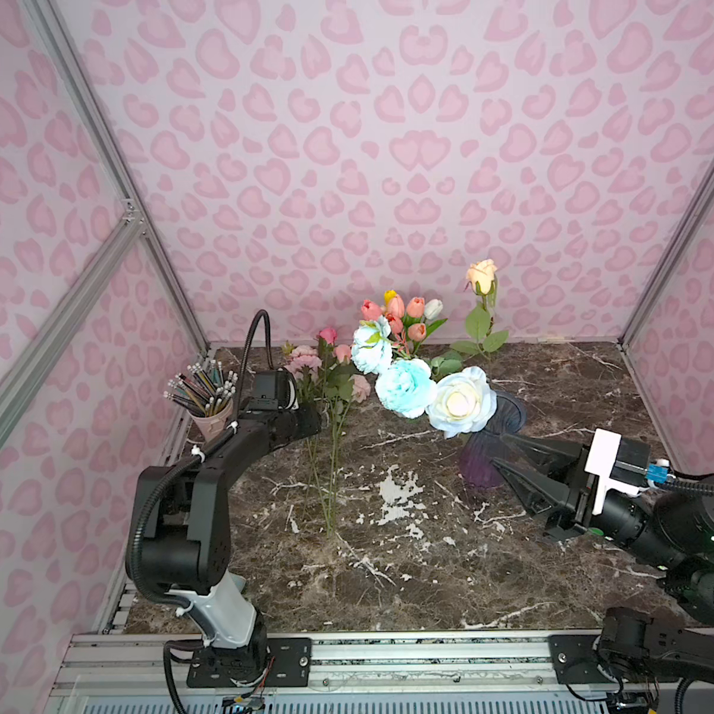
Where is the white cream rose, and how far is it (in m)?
(461, 403), 0.553 m
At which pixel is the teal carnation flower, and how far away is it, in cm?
(406, 385), 55.4 cm
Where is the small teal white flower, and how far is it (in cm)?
(372, 347), 52.3 cm
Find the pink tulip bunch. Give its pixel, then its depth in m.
(412, 323), 0.834 m
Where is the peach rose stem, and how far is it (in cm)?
(481, 275), 73.9 cm
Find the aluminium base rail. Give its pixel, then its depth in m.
(300, 672), 0.743 m
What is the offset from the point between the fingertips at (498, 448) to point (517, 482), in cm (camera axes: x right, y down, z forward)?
1.9, 3.6, -0.2
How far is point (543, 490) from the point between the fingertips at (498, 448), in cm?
6.2
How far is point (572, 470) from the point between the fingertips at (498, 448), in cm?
7.7
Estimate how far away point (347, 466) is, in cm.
99.4
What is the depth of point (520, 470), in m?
0.447
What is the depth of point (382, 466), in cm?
99.3
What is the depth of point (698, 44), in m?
0.757
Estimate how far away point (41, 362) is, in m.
0.674
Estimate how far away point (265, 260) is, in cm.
107.8
